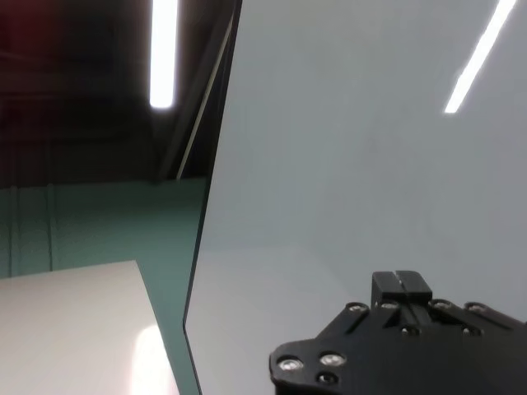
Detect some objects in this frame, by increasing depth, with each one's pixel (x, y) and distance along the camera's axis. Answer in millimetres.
1. fluorescent tube light: [487, 39]; 247 mm
2. white panel: [340, 160]; 382 mm
3. white panel: [93, 330]; 1515 mm
4. fluorescent tube light: [165, 12]; 1715 mm

